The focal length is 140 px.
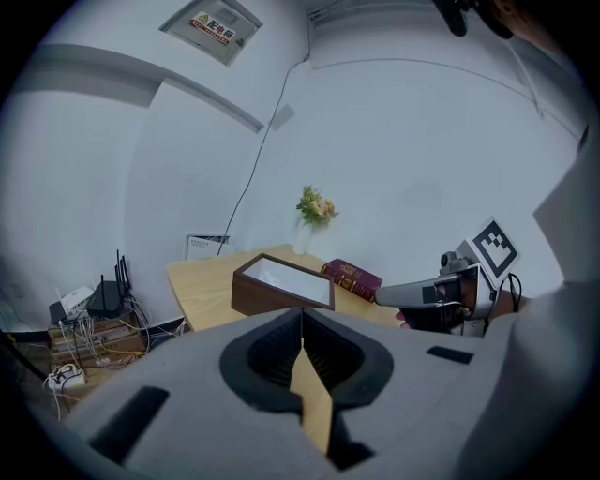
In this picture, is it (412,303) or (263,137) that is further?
(263,137)

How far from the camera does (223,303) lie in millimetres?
282

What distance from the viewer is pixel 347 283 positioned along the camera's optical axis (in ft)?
1.57

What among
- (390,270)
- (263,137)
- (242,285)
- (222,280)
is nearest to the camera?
(242,285)

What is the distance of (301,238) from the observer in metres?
0.67

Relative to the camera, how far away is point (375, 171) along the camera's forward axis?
0.57 meters

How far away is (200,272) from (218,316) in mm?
176

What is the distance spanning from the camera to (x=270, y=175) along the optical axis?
88.7cm

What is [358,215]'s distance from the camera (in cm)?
61.9

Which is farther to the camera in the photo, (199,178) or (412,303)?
(199,178)

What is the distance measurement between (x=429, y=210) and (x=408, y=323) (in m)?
0.55

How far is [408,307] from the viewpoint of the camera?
0.430ft

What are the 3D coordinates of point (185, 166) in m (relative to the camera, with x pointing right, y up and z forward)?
(-0.594, 0.379, 0.564)

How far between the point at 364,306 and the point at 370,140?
2.405ft

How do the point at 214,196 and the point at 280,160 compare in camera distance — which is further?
the point at 280,160

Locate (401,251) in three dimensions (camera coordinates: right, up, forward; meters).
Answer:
(0.431, -0.052, 0.525)

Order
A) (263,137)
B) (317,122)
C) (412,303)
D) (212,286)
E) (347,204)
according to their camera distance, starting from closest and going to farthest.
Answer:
(412,303) < (212,286) < (347,204) < (317,122) < (263,137)

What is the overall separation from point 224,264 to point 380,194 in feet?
2.24

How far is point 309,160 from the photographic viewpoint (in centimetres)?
73.8

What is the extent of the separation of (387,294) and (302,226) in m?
0.52

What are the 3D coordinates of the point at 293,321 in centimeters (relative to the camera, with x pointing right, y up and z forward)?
(-0.4, -5.8, 9.2)

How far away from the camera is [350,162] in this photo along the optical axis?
0.63 m

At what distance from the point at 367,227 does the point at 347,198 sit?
0.17 meters
